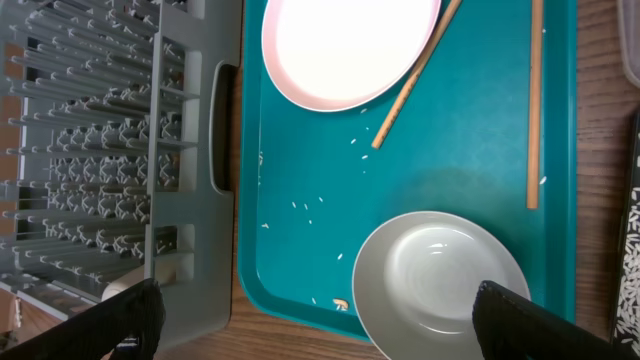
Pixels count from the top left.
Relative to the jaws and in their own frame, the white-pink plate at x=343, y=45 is 2.4 centimeters to the right, 5.8 centimeters up and 27.3 centimeters forward.
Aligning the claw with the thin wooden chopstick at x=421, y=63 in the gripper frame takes 8.8 centimeters to the right and 4.6 centimeters up.
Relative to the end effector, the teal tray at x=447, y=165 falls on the right.
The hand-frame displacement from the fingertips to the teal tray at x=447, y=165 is 10.6 centimeters to the right, 3.0 centimeters down and 17.6 centimeters forward.
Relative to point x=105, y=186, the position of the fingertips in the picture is lower.
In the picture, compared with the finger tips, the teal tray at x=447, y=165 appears higher.
